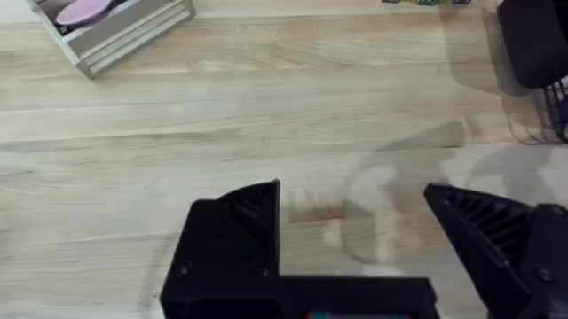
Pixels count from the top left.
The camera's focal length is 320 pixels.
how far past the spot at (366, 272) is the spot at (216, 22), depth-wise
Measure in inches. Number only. 2.8
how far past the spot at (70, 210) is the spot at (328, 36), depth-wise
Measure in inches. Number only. 3.4
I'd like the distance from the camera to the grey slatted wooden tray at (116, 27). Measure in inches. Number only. 18.0
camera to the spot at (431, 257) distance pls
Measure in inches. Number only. 17.3
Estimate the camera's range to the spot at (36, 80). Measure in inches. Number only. 18.1
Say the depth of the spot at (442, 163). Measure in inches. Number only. 18.6
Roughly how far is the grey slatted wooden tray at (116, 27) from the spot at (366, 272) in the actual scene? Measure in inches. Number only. 19.1
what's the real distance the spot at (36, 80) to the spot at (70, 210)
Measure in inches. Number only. 7.8
